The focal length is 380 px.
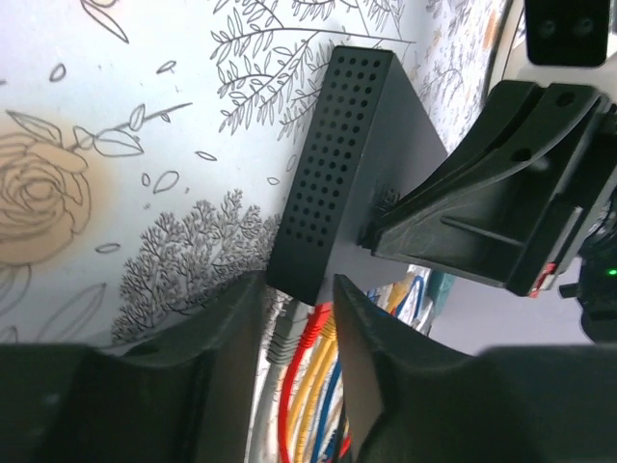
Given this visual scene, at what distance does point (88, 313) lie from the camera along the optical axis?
0.299 ft

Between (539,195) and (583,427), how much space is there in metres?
0.180

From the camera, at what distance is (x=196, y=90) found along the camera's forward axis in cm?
9.7

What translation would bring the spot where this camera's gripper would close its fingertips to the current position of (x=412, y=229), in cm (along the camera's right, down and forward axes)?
(5.0, -2.1, 1.7)

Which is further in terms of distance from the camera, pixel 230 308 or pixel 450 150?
pixel 450 150

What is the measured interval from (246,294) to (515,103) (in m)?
0.166

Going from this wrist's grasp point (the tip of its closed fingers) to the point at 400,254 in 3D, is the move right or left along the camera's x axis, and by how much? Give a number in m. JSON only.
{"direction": "right", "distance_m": 0.046}

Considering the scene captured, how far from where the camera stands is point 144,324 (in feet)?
0.354

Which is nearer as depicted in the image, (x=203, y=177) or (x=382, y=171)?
(x=203, y=177)

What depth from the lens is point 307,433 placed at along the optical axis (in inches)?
10.88

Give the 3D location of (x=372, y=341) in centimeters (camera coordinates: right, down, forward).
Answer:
(1.5, 2.3, 8.0)

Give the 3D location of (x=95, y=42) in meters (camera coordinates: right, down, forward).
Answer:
(-0.040, -0.038, 0.073)

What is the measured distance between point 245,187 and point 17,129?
69mm

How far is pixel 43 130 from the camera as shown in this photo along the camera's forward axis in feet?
0.231

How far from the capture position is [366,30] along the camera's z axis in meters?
0.166

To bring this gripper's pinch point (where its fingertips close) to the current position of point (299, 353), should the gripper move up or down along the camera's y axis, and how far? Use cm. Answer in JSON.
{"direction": "down", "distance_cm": 4.1}

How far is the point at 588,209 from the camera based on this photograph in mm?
176

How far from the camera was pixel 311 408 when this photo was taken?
249mm

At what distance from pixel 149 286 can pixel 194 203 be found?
2.7 centimetres

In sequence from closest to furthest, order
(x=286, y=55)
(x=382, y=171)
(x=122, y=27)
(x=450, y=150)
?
(x=122, y=27), (x=286, y=55), (x=382, y=171), (x=450, y=150)

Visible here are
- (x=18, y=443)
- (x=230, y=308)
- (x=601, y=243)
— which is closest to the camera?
(x=18, y=443)

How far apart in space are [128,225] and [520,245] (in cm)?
17.5

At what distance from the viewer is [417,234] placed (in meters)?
0.169

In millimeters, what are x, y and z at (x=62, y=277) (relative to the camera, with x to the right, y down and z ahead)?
(-53, 9, 82)

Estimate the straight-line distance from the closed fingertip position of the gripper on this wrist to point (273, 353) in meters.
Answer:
0.037

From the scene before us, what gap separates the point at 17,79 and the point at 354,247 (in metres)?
0.126

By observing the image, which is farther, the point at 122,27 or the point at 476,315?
the point at 476,315
